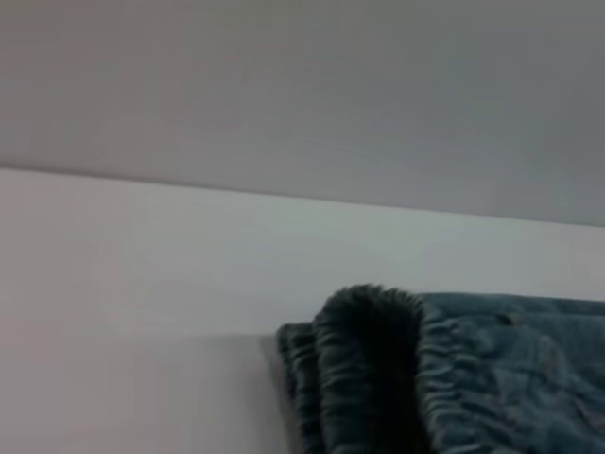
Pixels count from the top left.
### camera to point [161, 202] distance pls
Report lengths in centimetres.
Roughly 34.6 cm from the viewpoint.

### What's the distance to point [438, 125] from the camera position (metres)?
It's roughly 0.383 m from the lens.

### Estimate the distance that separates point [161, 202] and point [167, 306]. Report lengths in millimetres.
About 79 mm, straight-line.

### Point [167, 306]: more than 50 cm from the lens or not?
No

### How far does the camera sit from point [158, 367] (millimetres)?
Roughly 264 mm.

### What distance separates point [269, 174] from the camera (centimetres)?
Looks like 37.6 cm.

